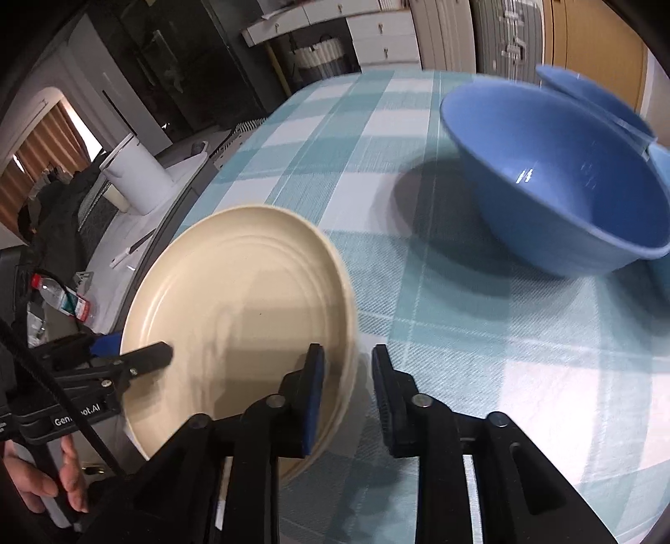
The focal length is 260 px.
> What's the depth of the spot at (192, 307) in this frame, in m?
0.170
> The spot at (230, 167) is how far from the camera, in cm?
30.9
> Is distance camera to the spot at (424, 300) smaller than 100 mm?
no
